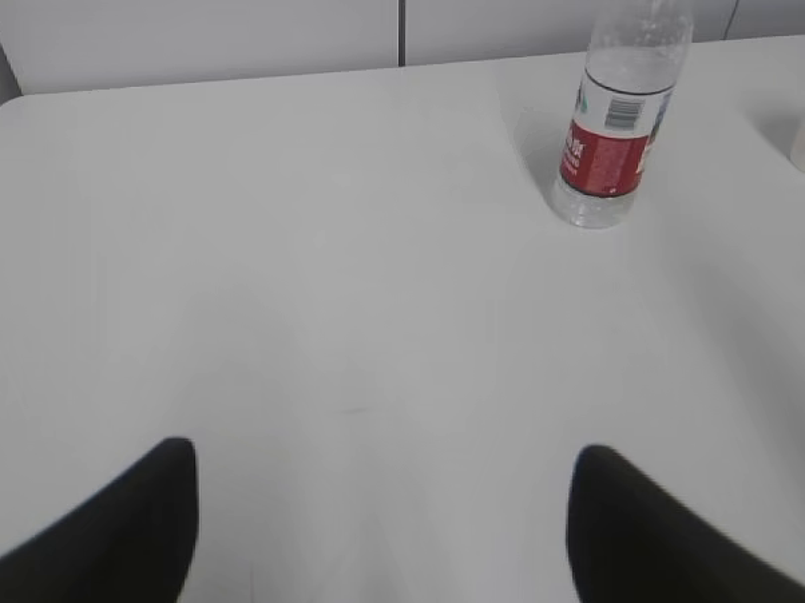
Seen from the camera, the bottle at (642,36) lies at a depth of 16.2 in.
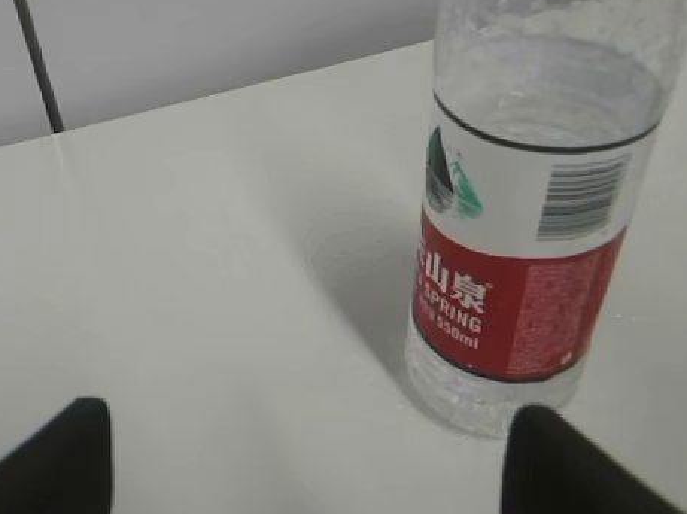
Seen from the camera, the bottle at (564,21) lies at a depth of 6.8 in.
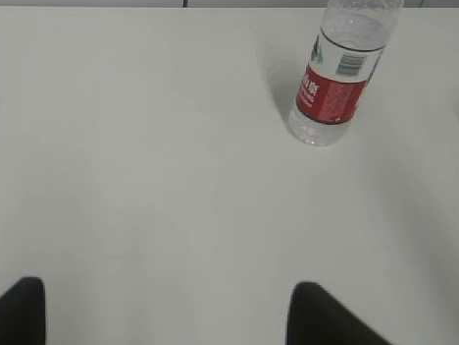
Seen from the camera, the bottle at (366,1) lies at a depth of 16.1 in.
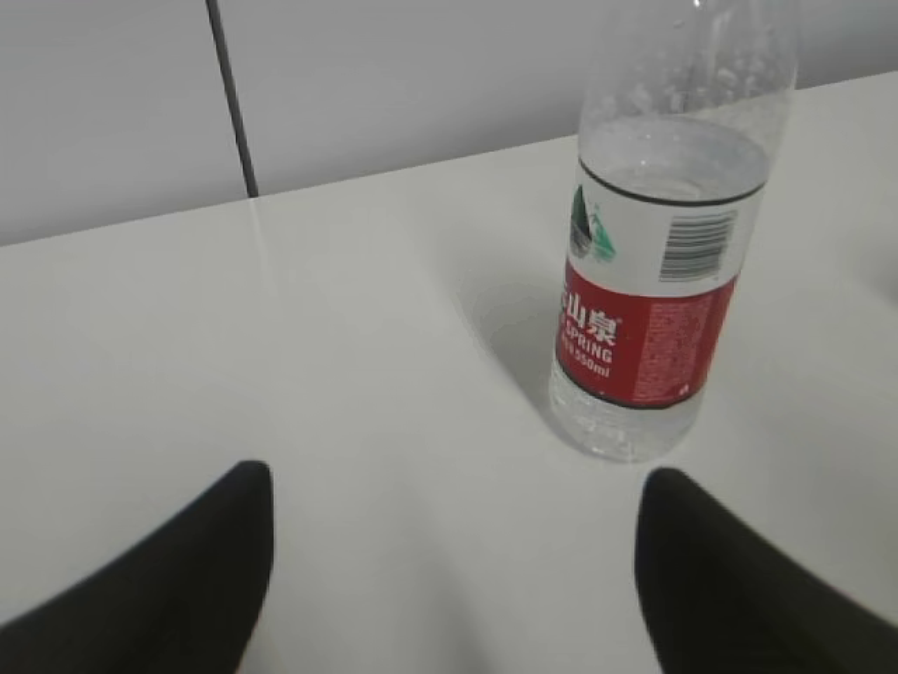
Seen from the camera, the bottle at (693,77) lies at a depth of 7.8 in.
